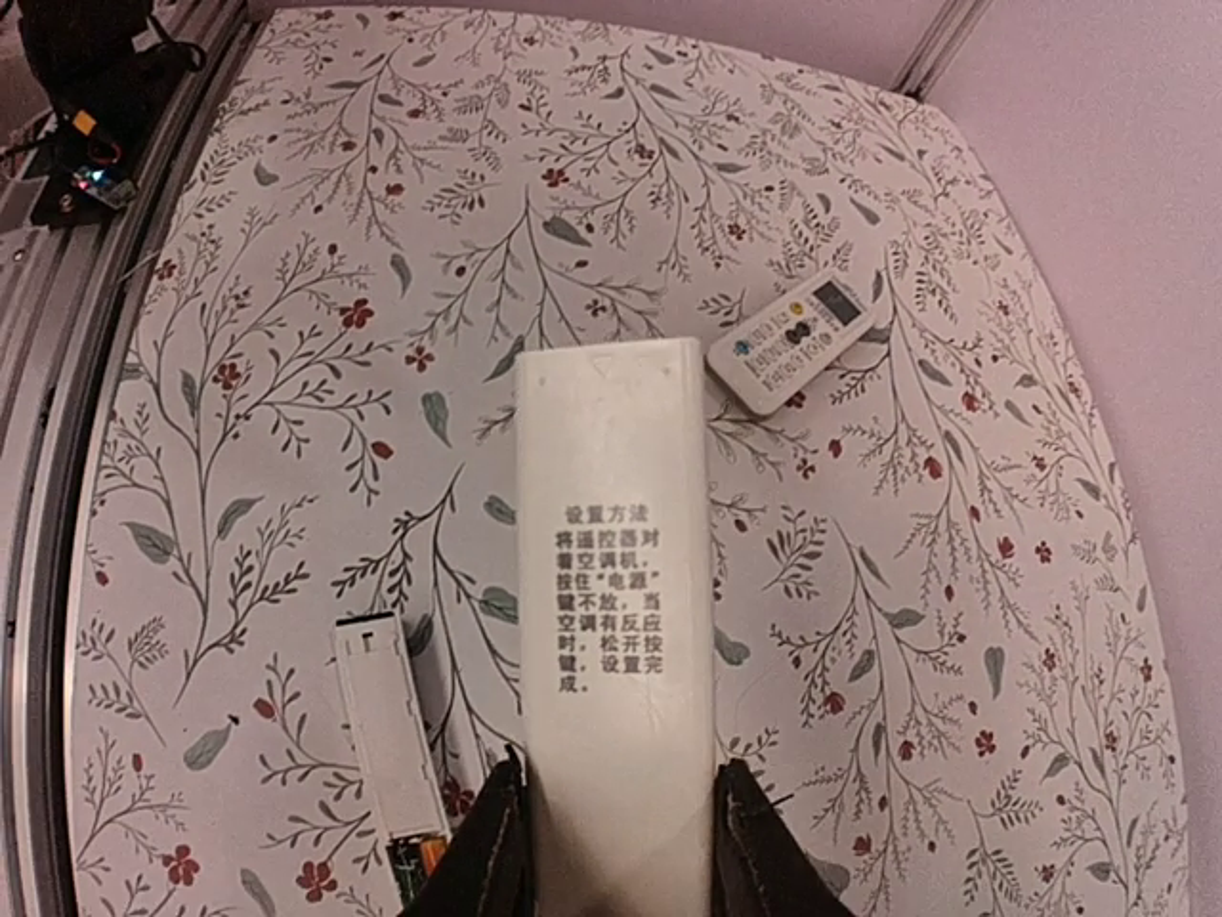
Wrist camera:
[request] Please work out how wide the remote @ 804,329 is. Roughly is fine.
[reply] From the image, the width of the remote @ 804,329 is estimated at 48 mm.
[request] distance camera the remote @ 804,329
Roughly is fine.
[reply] In this image, the depth of the remote @ 804,329 is roughly 362 mm.
